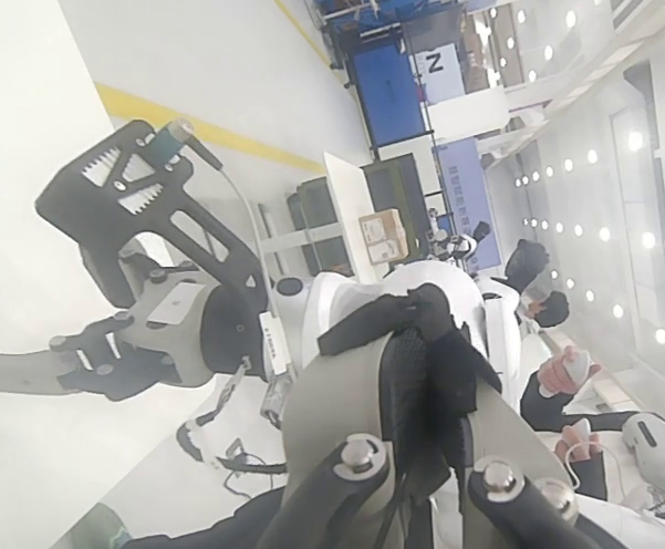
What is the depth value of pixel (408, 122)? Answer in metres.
6.28 m

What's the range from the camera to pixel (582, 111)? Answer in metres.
6.37 m

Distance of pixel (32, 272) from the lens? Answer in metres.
0.50 m

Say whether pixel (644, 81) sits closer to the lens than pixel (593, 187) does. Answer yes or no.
yes

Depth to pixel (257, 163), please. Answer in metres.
3.12 m

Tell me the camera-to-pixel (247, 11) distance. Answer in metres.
3.69 m

